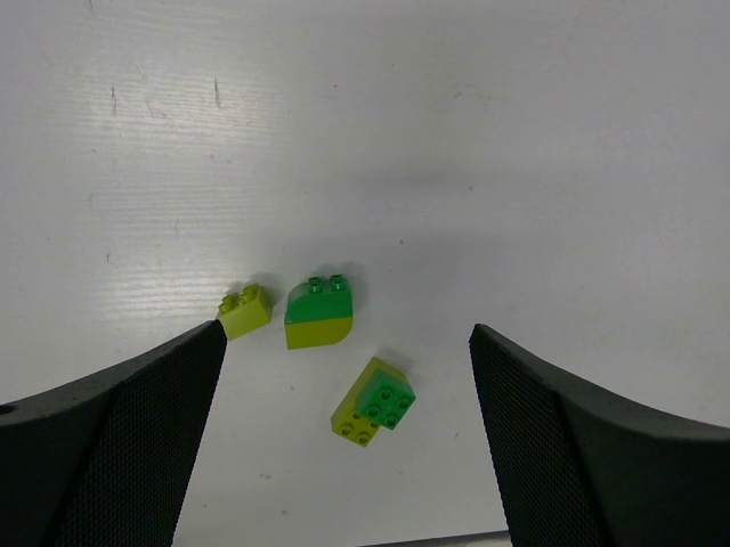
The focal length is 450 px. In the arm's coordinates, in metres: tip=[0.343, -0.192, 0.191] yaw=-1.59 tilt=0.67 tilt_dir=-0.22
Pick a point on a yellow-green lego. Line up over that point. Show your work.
Yellow-green lego: pixel (244, 312)
Going straight down, the gripper lands at: (318, 245)
Offset right in the picture ≈ -0.051 m
Offset up in the picture ≈ -0.041 m
Picture right, in the arm's axes = (cos(yaw), sin(yaw)) = (cos(-1.59), sin(-1.59)) = (-0.019, -1.000)
Picture up, in the arm's axes = (-sin(yaw), cos(yaw)) = (1.000, -0.019)
Move = offset right × picture right + offset up × picture up = -0.051 × (-0.019, -1.000) + (-0.041) × (1.000, -0.019) = (-0.040, 0.052) m
New position = tip + move = (0.343, -0.192) + (-0.040, 0.052) = (0.303, -0.140) m
Distance to move = √((-0.040)² + 0.052²) = 0.066 m
Lined up before moving (within 0.02 m)? 0.066 ≥ 0.02, so no
